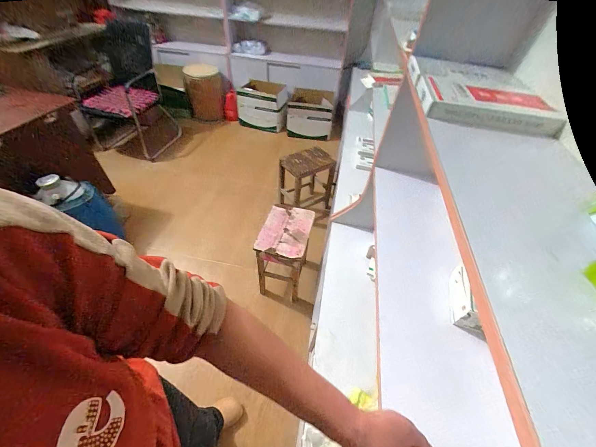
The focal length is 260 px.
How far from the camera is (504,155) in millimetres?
470

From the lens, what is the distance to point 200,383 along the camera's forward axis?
41.28 inches

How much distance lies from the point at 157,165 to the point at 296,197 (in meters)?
1.180

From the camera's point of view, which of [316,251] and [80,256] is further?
[316,251]

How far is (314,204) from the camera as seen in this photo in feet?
6.045

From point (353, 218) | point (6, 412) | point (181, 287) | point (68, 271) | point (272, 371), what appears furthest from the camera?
point (353, 218)

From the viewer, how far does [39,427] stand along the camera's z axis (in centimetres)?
15.7

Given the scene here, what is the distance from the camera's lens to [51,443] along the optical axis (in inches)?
6.34

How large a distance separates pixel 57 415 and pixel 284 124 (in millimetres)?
2394

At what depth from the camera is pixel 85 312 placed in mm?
205

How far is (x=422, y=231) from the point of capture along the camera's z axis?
90.5cm

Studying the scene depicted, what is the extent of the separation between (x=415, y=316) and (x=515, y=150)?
0.622 meters

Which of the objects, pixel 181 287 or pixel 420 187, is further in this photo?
pixel 420 187

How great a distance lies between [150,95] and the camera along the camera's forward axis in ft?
5.291

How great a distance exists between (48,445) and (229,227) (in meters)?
1.967

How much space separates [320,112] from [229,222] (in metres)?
1.238

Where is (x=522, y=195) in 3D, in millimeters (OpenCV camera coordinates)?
(429, -54, 488)

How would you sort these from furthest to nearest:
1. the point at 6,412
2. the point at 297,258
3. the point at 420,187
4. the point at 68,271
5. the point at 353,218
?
the point at 297,258 > the point at 353,218 > the point at 420,187 > the point at 68,271 > the point at 6,412

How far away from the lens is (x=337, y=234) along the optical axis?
1.074m

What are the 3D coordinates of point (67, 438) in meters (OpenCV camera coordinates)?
(-0.152, 0.142, 0.169)

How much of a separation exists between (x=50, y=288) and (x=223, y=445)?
1.140 m

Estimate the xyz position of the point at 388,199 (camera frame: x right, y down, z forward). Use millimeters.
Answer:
(328, -87, 925)

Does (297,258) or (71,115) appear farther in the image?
(71,115)
